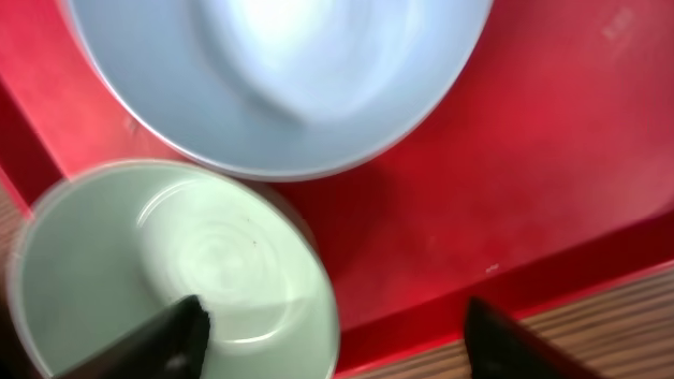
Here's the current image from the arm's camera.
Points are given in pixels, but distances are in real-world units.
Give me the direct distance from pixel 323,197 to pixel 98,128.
Straight line: 10.9 centimeters.

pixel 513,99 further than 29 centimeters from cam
No.

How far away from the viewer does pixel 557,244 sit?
I'd estimate 15.6 centimeters.

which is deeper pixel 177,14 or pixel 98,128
Pixel 98,128.

